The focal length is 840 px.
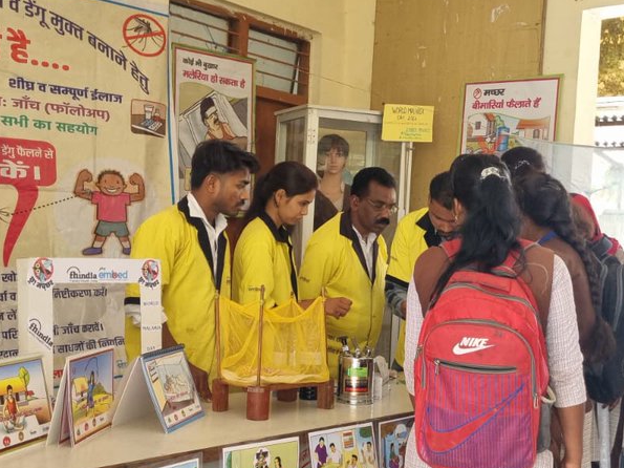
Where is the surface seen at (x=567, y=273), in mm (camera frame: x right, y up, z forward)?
(601, -93, 1964)

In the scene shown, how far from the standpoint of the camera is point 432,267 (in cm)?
206

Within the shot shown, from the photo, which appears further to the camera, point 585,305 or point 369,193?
point 369,193

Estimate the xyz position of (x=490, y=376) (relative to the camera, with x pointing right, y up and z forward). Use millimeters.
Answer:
(391, -312, 1831)

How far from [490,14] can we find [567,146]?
0.93m

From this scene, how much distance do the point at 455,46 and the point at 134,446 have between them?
3.54 m

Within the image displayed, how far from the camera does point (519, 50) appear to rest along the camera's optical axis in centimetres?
463

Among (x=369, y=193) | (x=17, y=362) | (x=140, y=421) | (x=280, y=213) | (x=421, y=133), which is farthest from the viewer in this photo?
(x=421, y=133)

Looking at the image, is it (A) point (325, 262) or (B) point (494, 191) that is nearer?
(B) point (494, 191)

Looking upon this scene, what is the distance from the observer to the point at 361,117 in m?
4.94

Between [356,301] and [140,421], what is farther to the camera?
[356,301]

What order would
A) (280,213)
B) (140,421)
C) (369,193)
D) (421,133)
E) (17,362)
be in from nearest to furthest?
1. (17,362)
2. (140,421)
3. (280,213)
4. (369,193)
5. (421,133)

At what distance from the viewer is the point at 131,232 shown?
4.04m

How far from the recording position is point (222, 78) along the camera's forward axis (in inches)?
181

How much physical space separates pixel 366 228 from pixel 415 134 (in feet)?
5.18

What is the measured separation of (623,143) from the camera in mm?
8499

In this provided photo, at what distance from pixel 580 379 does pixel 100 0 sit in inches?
115

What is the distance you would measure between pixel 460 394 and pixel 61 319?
94.6 inches

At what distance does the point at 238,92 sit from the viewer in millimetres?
4676

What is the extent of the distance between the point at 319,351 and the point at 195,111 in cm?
236

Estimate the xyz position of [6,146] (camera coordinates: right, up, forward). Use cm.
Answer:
(-129, 37, 357)

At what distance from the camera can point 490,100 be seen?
4715 millimetres

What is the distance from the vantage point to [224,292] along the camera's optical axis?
2.68m
